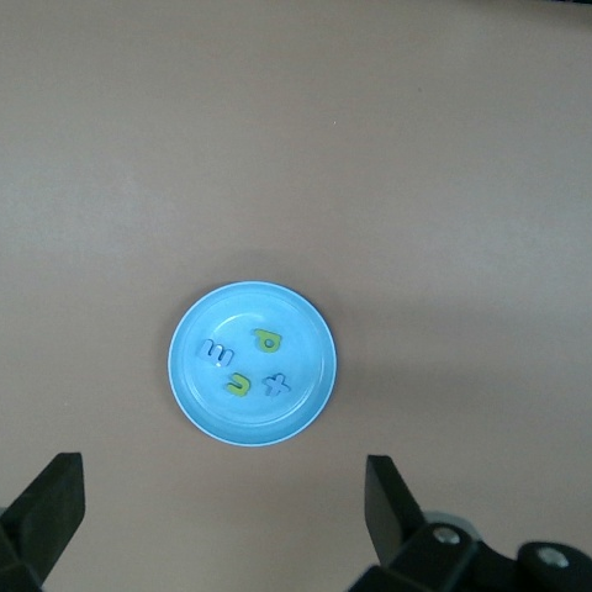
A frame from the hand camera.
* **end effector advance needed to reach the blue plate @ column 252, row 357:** 423 mm
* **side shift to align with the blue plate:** right by 7 mm
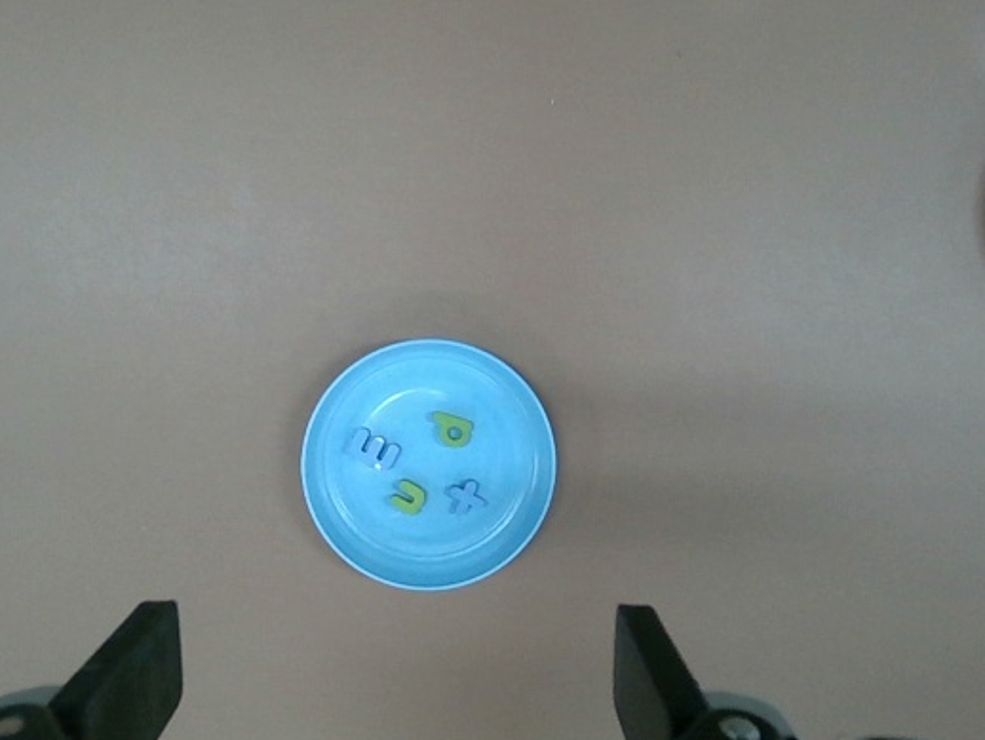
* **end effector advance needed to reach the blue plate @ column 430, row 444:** 434 mm
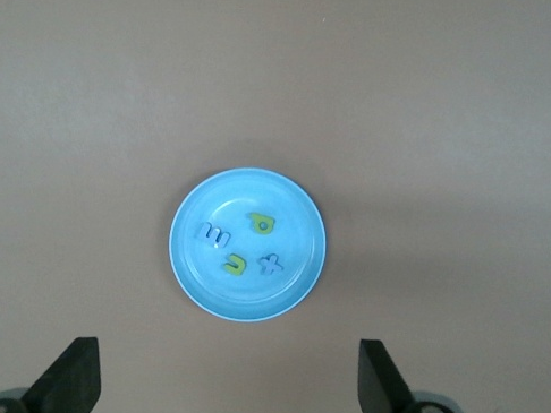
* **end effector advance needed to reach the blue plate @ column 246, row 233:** 417 mm
